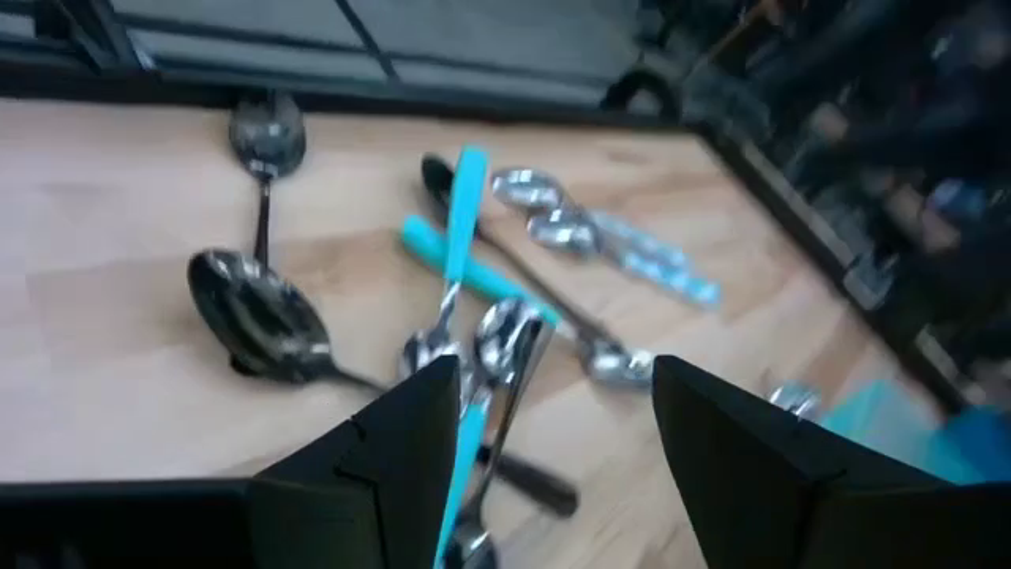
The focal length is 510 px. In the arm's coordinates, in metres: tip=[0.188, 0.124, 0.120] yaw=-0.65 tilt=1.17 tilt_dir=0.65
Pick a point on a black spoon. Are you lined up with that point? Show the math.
Black spoon: pixel (258, 313)
Going straight down, the gripper lands at: (357, 541)
Error right in the picture ≈ -0.063 m
Error up in the picture ≈ 0.069 m
Picture right, in the arm's axes = (cos(yaw), sin(yaw)) = (cos(-0.65), sin(-0.65)) = (0.796, -0.605)
Picture up, in the arm's axes = (-sin(yaw), cos(yaw)) = (0.605, 0.796)
Move = error right × picture right + error up × picture up = -0.063 × (0.796, -0.605) + 0.069 × (0.605, 0.796) = (-0.008, 0.093) m
New position = tip + move = (0.188, 0.124) + (-0.008, 0.093) = (0.180, 0.217) m
Distance to move = √((-0.008)² + 0.093²) = 0.093 m
Lined up (within 0.02 m)? 0.093 ≥ 0.02, so no
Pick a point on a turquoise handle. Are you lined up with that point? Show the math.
Turquoise handle: pixel (471, 166)
Going straight down, the gripper lands at: (357, 541)
Error right in the picture ≈ 0.020 m
Error up in the picture ≈ 0.222 m
Picture right, in the arm's axes = (cos(yaw), sin(yaw)) = (cos(-0.65), sin(-0.65)) = (0.796, -0.605)
Picture up, in the arm's axes = (-sin(yaw), cos(yaw)) = (0.605, 0.796)
Move = error right × picture right + error up × picture up = 0.020 × (0.796, -0.605) + 0.222 × (0.605, 0.796) = (0.150, 0.165) m
New position = tip + move = (0.188, 0.124) + (0.150, 0.165) = (0.338, 0.289) m
Distance to move = √(0.150² + 0.165²) = 0.223 m
Lined up (within 0.02 m)? 0.223 ≥ 0.02, so no
